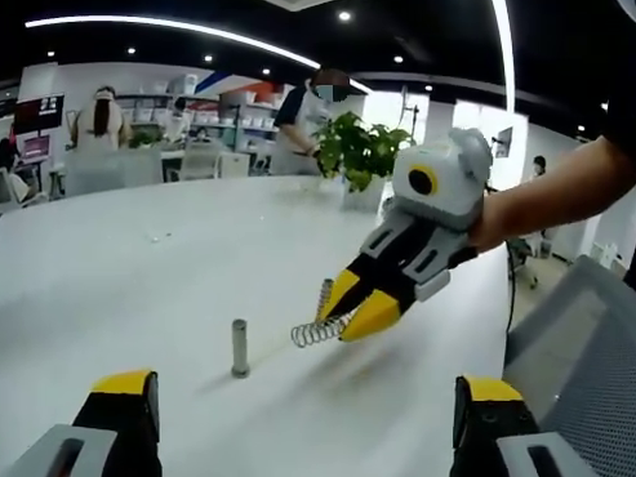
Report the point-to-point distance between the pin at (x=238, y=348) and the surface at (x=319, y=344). approx. 9.6 cm
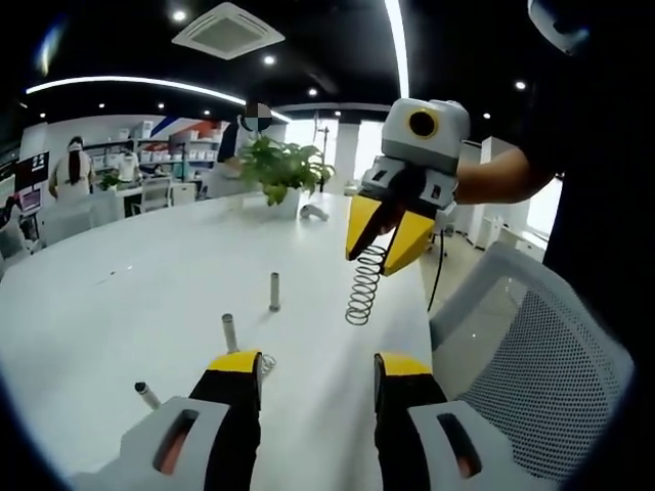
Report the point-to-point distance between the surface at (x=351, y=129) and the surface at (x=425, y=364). approx. 579.7 cm
